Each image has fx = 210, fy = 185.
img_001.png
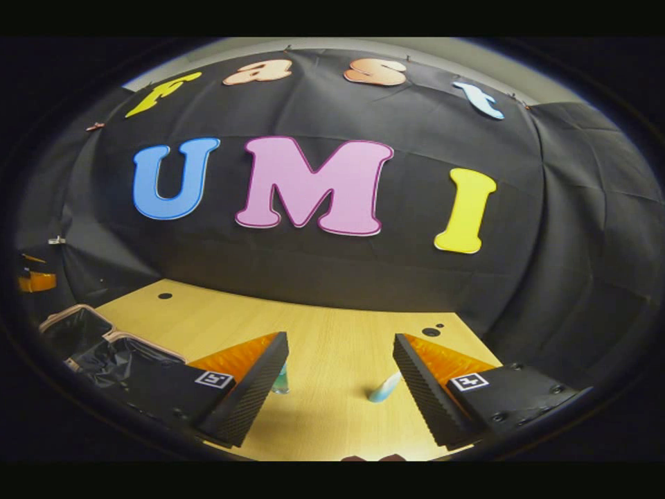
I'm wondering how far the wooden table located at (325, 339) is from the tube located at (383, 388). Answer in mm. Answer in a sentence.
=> Going straight from the tube located at (383, 388) to the wooden table located at (325, 339) covers 243 millimetres.
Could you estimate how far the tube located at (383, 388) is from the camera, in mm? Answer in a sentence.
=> From the lens, the tube located at (383, 388) is about 255 millimetres away.
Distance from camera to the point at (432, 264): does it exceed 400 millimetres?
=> Yes
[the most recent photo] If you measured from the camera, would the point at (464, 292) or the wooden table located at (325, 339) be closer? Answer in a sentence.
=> Of the point at (464, 292) and the wooden table located at (325, 339), the lower depth value goes to the wooden table located at (325, 339).
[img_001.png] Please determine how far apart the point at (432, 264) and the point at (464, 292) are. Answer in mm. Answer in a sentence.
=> The distance separating the point at (432, 264) and the point at (464, 292) is roughly 194 millimetres.
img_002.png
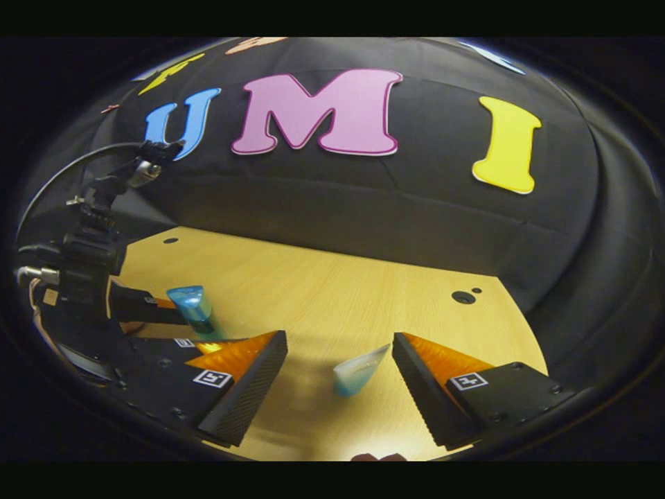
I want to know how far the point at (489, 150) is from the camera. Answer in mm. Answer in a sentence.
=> In this image, the depth of the point at (489, 150) is roughly 285 millimetres.
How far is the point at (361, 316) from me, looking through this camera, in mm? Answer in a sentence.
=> Along the camera's viewing axis, the point at (361, 316) is 313 millimetres out.
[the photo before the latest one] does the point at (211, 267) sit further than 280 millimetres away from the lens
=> Yes
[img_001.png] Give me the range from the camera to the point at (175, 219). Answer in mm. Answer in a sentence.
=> The range from the camera to the point at (175, 219) is 501 millimetres.
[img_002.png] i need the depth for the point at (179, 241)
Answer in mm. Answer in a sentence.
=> The camera depth at the point at (179, 241) is 540 millimetres.
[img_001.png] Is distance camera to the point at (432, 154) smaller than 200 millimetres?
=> No
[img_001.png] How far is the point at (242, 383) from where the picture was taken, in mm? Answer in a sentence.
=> Seen from the camera, the point at (242, 383) lies at a depth of 68 millimetres.
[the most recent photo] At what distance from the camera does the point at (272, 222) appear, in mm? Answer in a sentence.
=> Seen from the camera, the point at (272, 222) lies at a depth of 536 millimetres.
